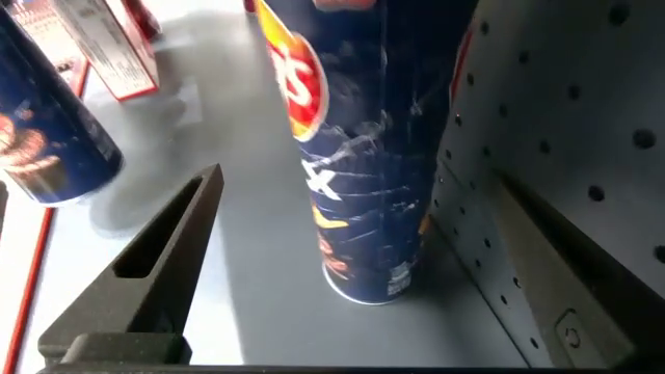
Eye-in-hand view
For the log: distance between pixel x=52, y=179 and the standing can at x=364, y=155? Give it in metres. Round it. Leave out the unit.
0.22
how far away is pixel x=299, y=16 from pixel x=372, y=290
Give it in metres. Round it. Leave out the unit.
0.16
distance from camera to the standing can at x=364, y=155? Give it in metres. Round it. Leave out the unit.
0.11
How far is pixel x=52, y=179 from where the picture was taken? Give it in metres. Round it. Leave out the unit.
0.22
